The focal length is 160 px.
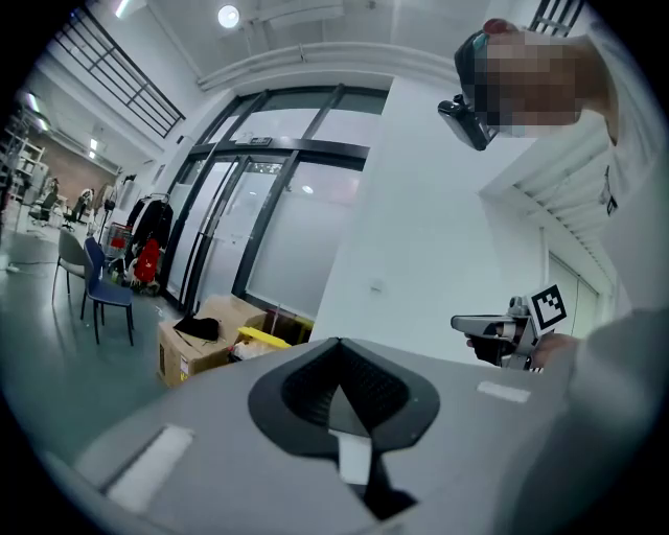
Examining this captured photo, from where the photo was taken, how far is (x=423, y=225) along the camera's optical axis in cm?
118.1

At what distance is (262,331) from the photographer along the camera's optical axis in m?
1.362

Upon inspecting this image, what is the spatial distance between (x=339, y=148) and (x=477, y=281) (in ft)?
6.530

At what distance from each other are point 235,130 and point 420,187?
3357 millimetres

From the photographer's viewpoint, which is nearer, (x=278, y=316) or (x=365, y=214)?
(x=365, y=214)

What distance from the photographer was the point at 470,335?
0.210 metres

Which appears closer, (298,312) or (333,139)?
(298,312)

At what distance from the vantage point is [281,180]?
5.517ft

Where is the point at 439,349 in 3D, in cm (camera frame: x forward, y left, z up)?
(102.1, -81.2, -67.3)

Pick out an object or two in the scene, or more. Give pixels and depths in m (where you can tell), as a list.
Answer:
- cardboard box [207,358]: 0.717 m
- blue chair [104,287]

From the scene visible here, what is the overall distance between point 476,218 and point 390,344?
1343 millimetres

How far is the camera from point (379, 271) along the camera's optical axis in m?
1.167

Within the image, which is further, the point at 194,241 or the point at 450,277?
the point at 194,241

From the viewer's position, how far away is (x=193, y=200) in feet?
6.199

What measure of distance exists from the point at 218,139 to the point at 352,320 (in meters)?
3.782

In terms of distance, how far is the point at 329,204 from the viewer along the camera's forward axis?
65.00 inches

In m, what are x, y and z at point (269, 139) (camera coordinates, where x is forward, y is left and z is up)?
(1.777, 0.937, 1.751)

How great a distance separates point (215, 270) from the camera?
168.0 centimetres
